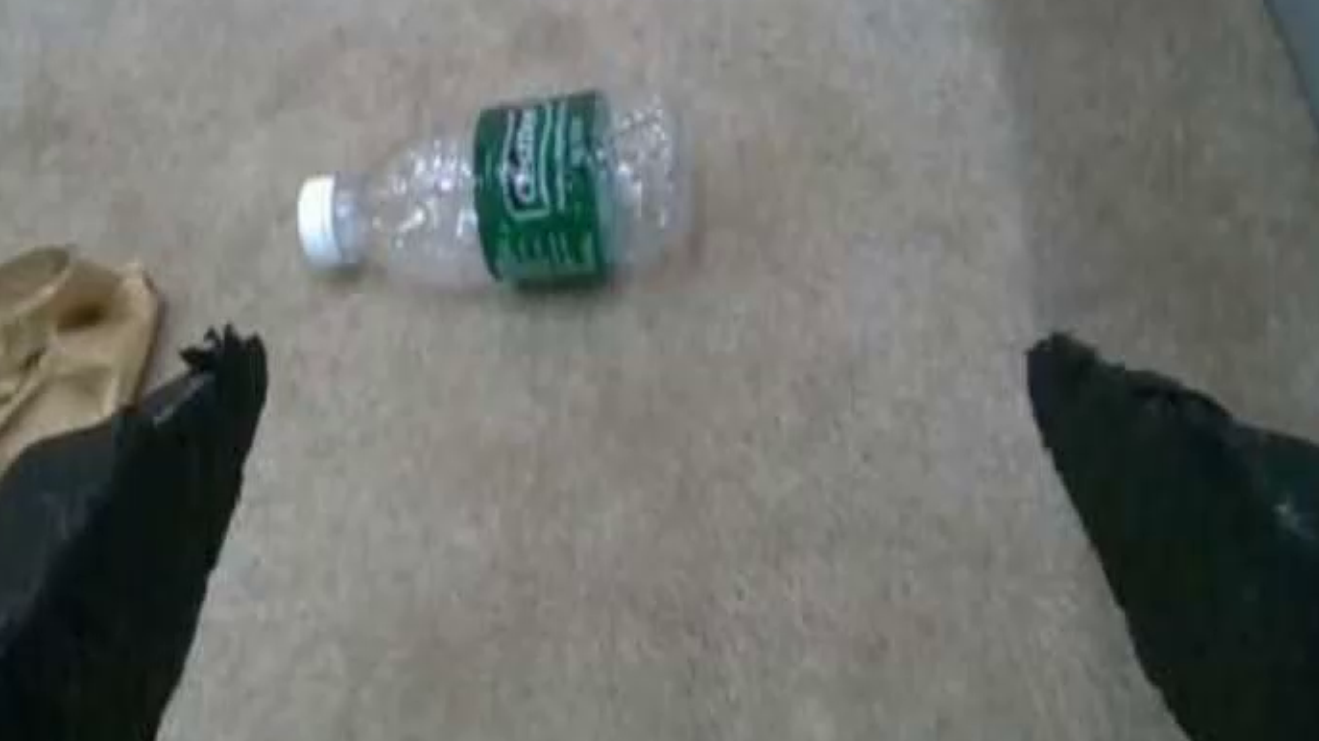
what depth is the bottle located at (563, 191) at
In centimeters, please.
Maybe 39.8 cm.
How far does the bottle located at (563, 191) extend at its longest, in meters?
It measures roughly 0.184 m.
